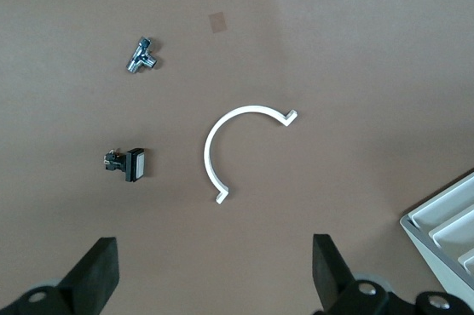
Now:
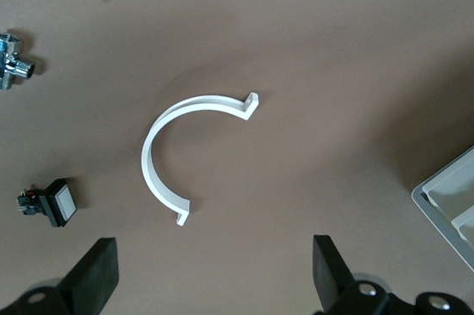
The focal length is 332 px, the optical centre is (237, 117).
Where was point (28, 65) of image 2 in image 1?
[154, 60]
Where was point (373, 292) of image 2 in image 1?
on the gripper
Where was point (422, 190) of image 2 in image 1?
[409, 217]
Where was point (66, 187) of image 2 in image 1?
[142, 154]
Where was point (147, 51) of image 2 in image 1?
[230, 68]
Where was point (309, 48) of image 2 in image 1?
[335, 87]
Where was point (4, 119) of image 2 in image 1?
[122, 94]
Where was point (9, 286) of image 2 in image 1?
[65, 234]
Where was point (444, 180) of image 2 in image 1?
[426, 211]
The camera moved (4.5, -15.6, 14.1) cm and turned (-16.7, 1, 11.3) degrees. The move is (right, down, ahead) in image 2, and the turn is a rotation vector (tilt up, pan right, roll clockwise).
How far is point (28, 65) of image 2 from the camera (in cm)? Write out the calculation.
In image 1: (154, 60)
Lens distortion: small
Without the rotation = (154, 60) rotated by (16.7, -1, -11.3) degrees = (119, -27)
Shift in y = -27 - 65 = -92 px
Pixels from centre = -27 - 117 = -144 px
Depth = (focal length × move down - pixels from centre × move ahead) / shift = (332 × (-15.6) - (-144) × 14.1) / (-92) = (-5179.2 - (-2030.4)) / (-92) = -3148.8 / (-92) = 34.2 cm
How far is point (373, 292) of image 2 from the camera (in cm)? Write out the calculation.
In image 1: it moves with the camera, so can't triangulate
Depth ≈ 10.1 cm
